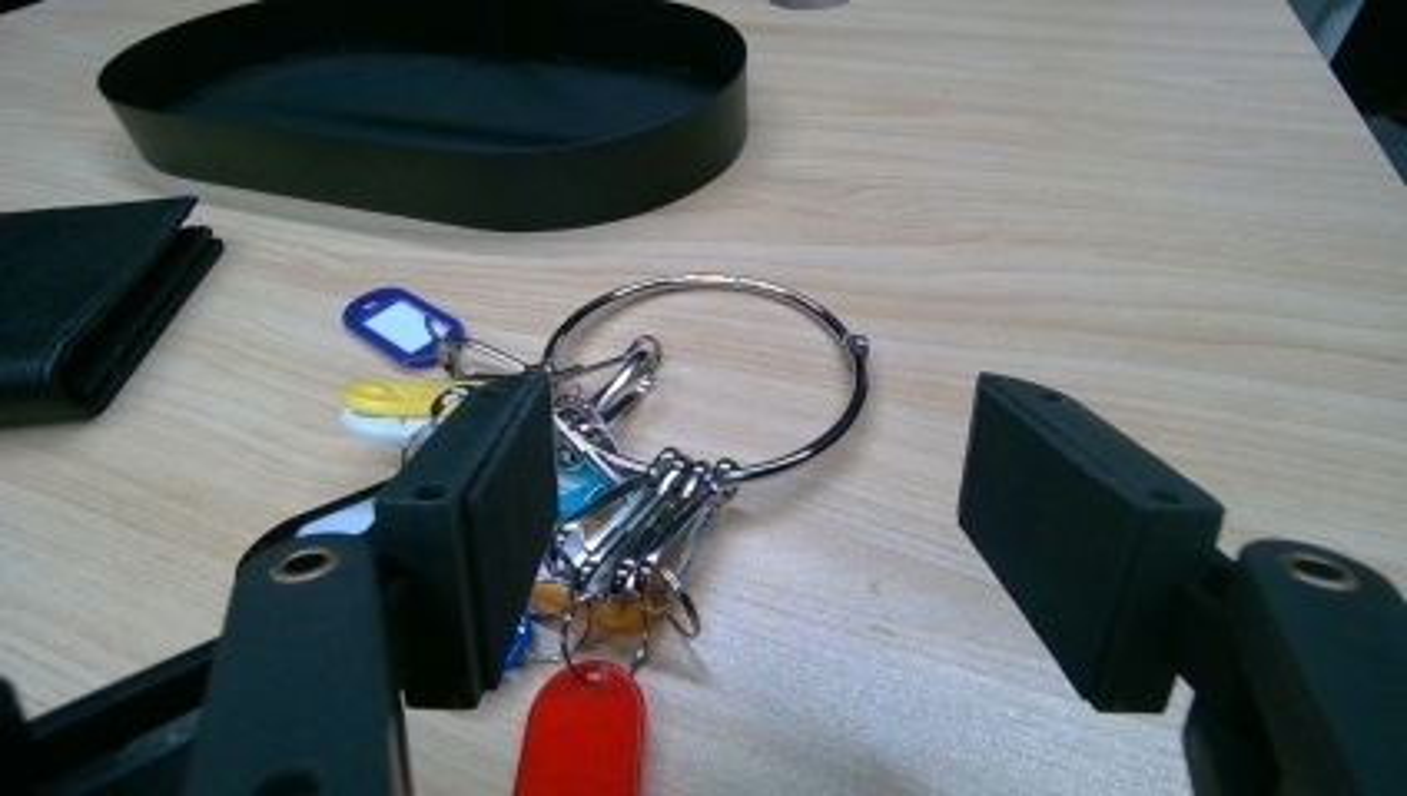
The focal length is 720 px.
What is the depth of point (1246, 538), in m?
0.150
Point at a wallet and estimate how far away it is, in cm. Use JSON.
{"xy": [104, 263], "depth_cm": 22.0}
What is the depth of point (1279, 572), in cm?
6.4
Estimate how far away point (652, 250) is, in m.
0.241
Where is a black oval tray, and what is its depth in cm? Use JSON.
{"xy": [499, 114], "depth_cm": 32.3}
